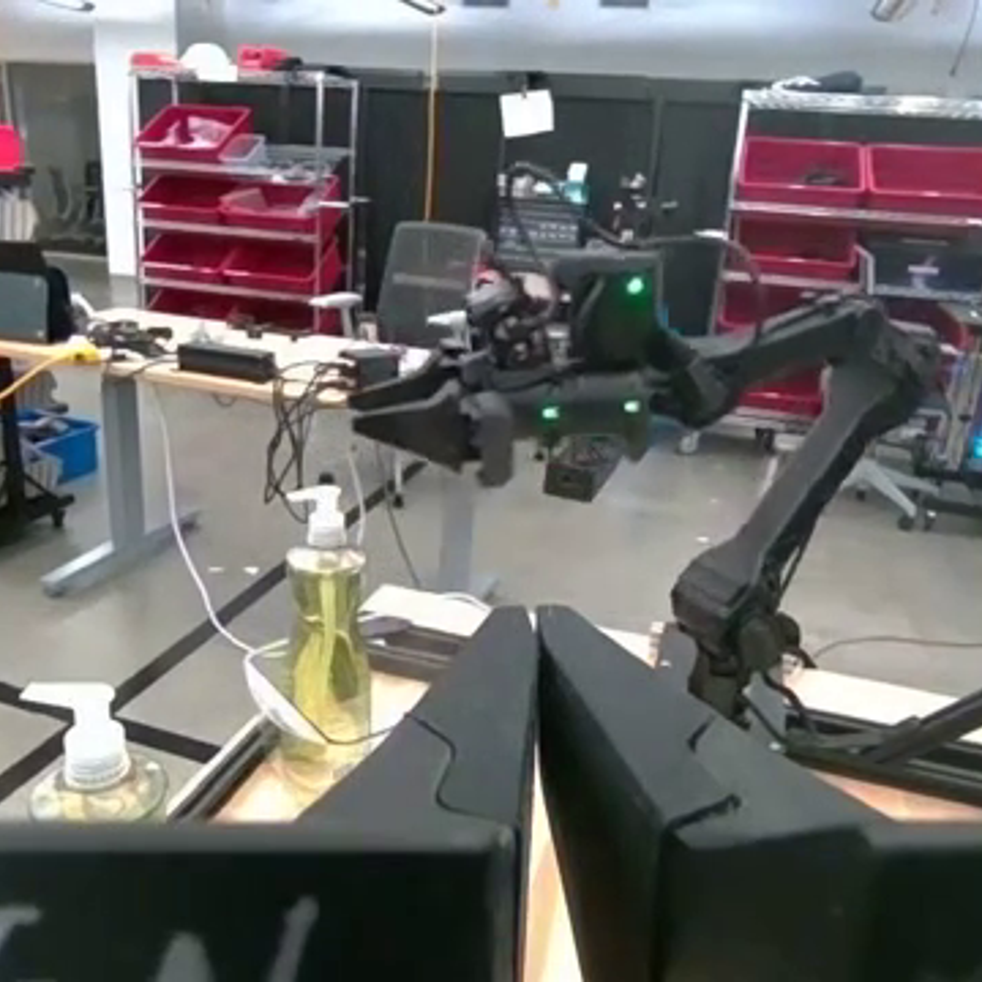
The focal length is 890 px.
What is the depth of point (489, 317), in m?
0.592
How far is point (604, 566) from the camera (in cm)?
320.1
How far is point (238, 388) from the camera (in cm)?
225.5
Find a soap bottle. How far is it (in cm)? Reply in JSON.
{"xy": [325, 669], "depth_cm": 68.6}
